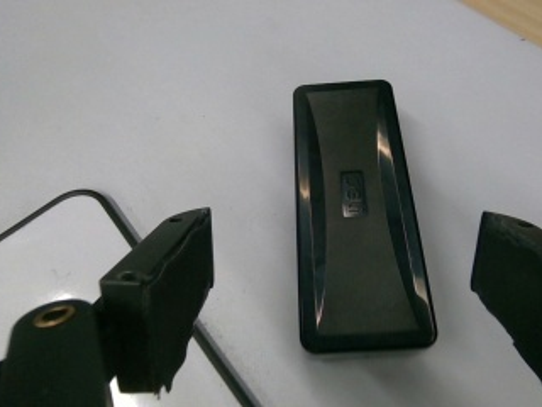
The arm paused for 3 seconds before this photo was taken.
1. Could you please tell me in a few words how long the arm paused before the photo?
3 seconds
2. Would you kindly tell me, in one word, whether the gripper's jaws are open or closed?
Open
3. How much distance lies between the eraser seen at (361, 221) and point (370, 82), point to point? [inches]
approximately 2.9 in
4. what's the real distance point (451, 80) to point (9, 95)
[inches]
approximately 10.7 in
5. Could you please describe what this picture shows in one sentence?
A dark, rounded rectangular object with a small label in its middle rests on a pale surface between two black gripper fingers, with part of a black-rimmed white item at the left.
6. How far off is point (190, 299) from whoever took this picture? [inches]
approximately 3.3 in
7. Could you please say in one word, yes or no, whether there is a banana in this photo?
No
